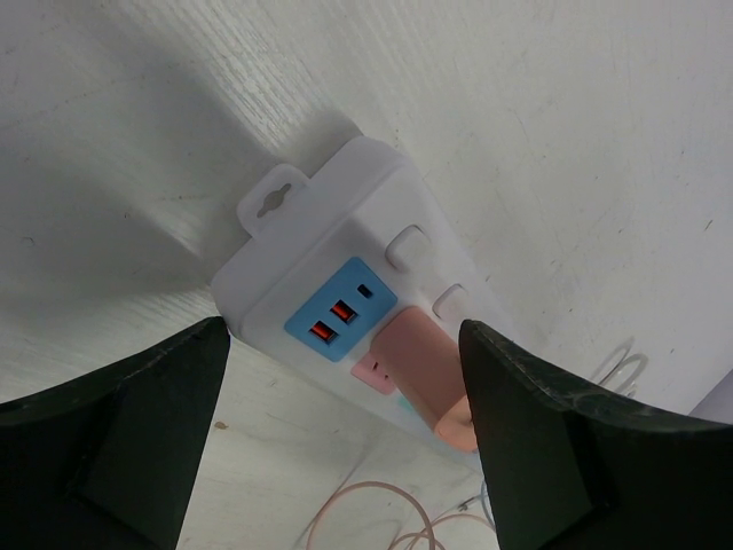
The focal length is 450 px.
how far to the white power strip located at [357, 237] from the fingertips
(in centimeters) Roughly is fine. About 3 centimeters straight-line.
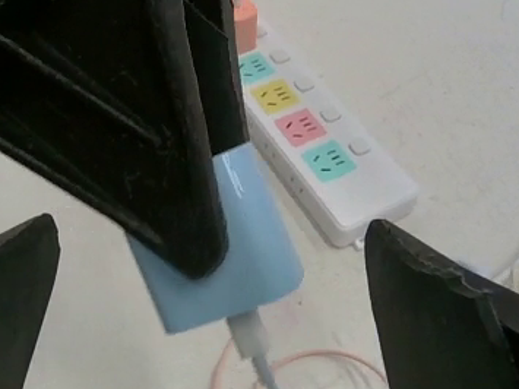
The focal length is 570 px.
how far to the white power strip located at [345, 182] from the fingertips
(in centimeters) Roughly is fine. About 32 centimeters straight-line.
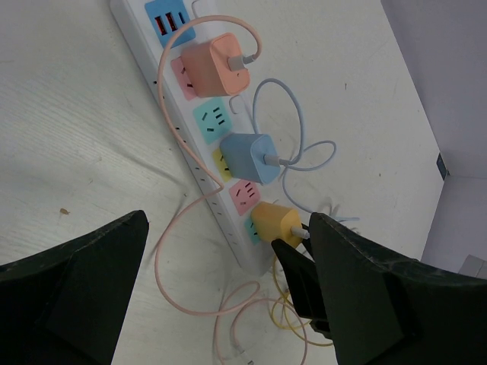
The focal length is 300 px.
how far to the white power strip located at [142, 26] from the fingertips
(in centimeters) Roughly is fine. About 17 centimeters straight-line.
